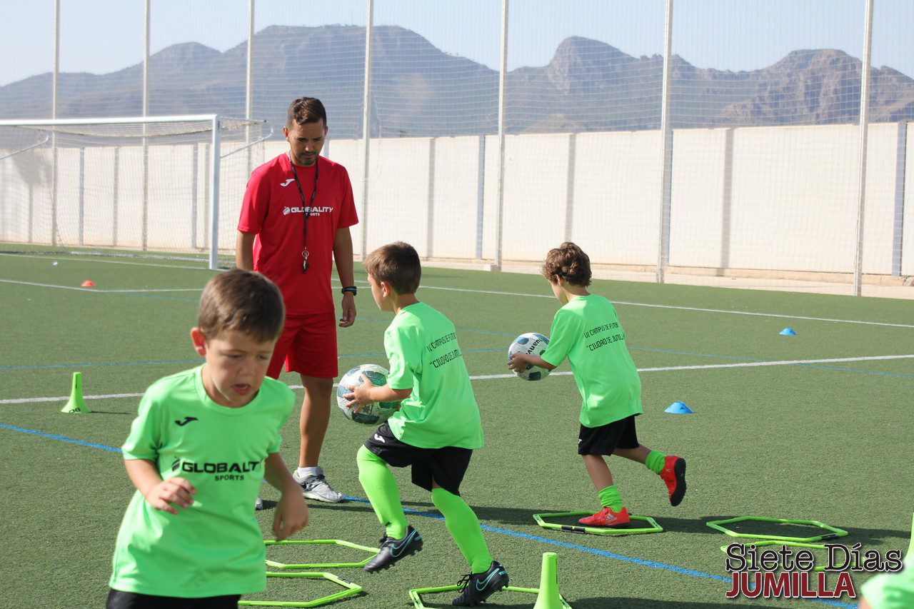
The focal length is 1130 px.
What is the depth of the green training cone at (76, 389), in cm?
756.2
